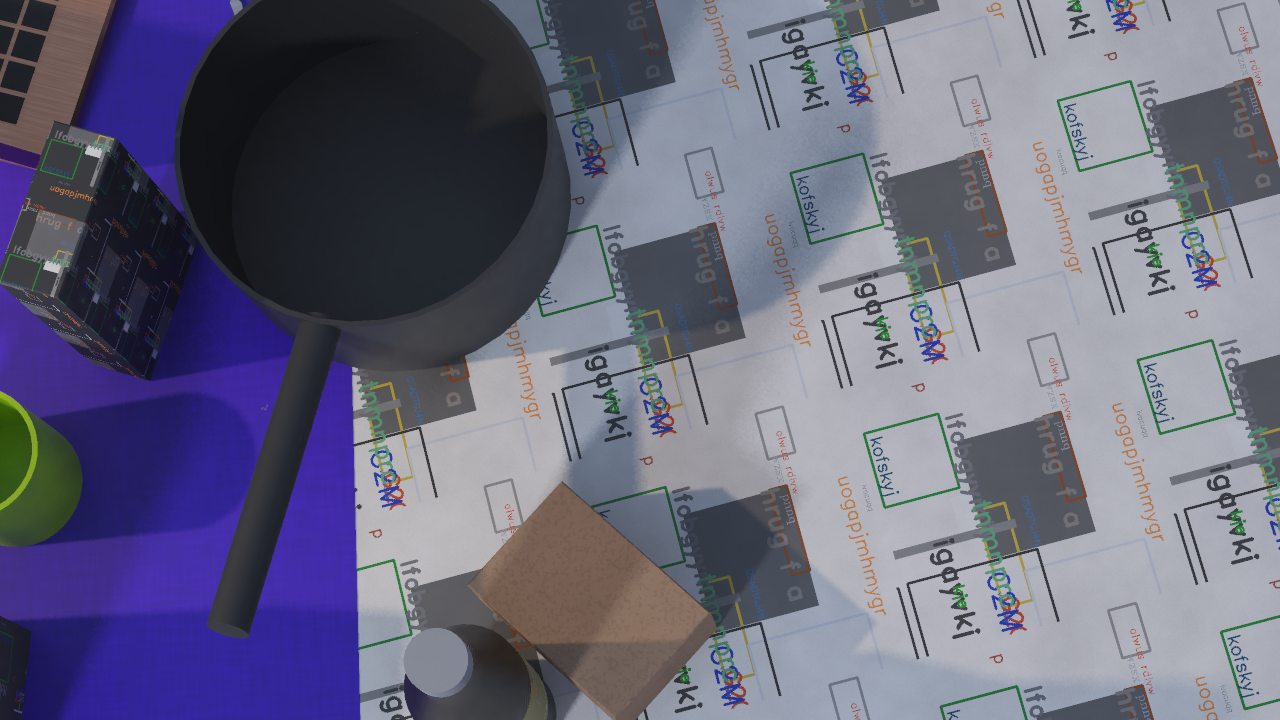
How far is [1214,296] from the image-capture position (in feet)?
5.240

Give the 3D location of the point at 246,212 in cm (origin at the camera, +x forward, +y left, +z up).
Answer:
(164.9, 22.0, 8.3)

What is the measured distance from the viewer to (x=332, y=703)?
158.6 centimetres

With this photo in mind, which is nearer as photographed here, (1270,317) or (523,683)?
(523,683)

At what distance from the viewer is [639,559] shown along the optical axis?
5.018 feet

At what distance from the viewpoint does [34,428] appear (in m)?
1.544

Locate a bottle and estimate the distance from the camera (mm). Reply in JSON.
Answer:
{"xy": [472, 678], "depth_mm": 1375}

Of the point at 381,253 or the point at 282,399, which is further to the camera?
the point at 381,253

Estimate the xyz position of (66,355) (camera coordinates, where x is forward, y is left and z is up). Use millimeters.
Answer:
(1643, 320, 3)

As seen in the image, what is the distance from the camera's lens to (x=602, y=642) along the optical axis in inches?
59.89

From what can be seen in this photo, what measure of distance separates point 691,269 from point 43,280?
0.364 m

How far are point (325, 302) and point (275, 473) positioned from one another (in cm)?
17.5

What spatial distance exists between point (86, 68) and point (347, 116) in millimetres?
152

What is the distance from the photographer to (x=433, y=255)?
1.635 m

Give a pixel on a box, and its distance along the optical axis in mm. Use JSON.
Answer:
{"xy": [593, 605], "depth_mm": 1526}

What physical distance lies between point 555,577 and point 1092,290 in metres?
0.335

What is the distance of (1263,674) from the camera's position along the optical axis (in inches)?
60.98

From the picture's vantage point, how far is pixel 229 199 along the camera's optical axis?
1646 millimetres

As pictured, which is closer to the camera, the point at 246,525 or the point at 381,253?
the point at 246,525
